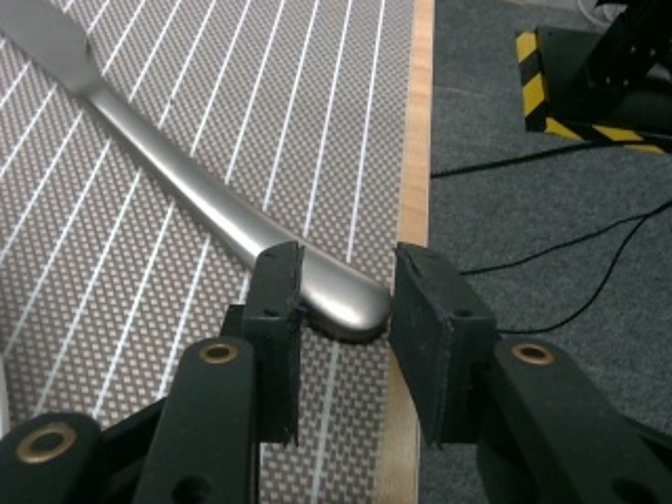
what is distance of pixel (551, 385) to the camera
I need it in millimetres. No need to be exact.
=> approximately 62 mm
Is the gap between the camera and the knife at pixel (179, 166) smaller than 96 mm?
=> no
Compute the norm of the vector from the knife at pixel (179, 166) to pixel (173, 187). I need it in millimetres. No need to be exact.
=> approximately 7 mm
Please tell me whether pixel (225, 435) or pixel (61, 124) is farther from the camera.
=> pixel (61, 124)
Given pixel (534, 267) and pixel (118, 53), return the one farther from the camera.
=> pixel (534, 267)
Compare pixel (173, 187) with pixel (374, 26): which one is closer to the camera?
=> pixel (173, 187)
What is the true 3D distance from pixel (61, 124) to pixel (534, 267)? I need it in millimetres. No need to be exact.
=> approximately 828 mm
